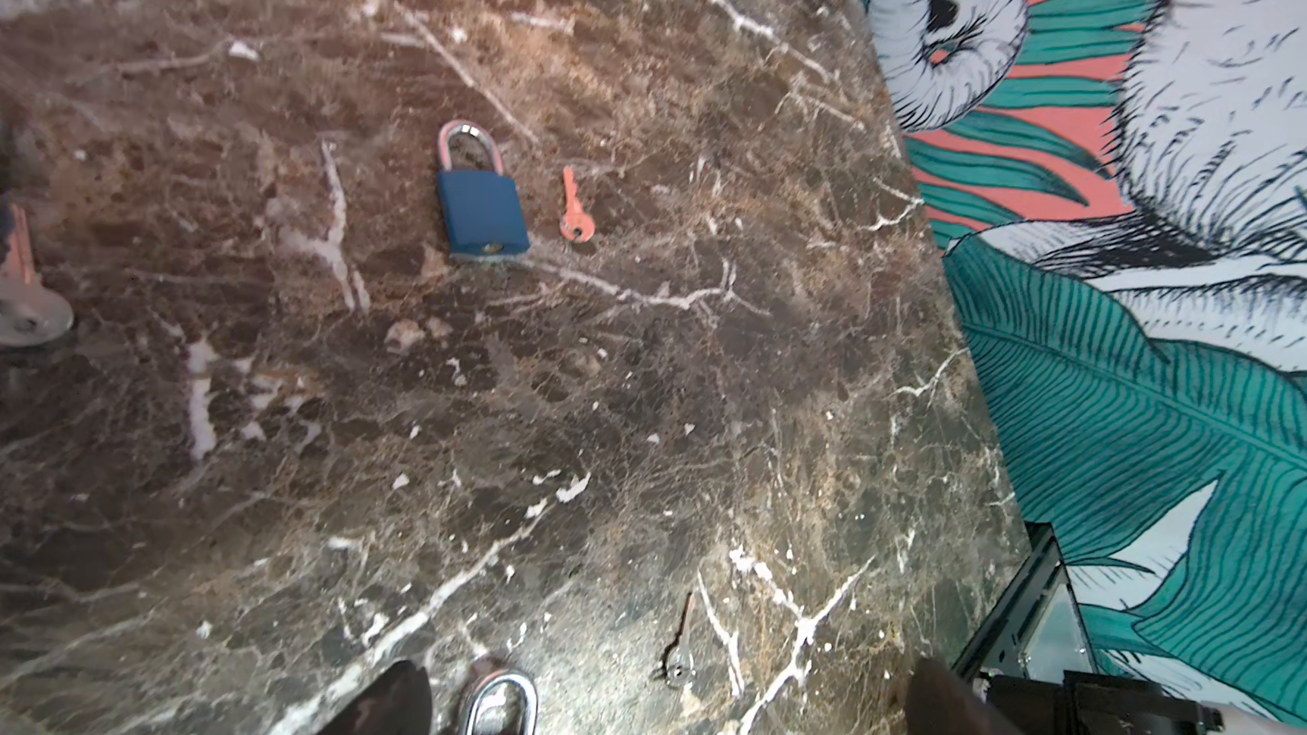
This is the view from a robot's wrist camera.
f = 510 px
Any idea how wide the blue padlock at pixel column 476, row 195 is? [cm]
3.7 cm.
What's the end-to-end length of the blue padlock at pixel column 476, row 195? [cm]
6.7 cm.
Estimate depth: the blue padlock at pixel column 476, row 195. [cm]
24.4 cm.
